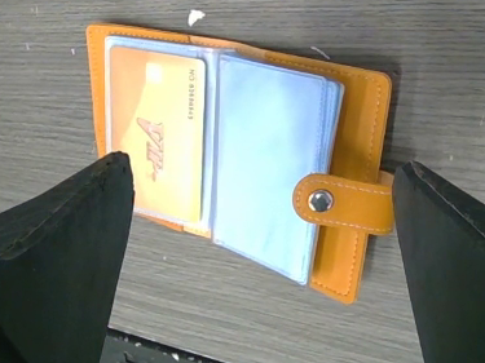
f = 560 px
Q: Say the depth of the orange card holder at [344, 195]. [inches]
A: 8.6 in.
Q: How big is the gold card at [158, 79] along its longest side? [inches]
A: 3.4 in.
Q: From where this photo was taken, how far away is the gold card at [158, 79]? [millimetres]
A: 272 mm.
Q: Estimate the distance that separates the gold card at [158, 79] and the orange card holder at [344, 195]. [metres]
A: 0.111 m.
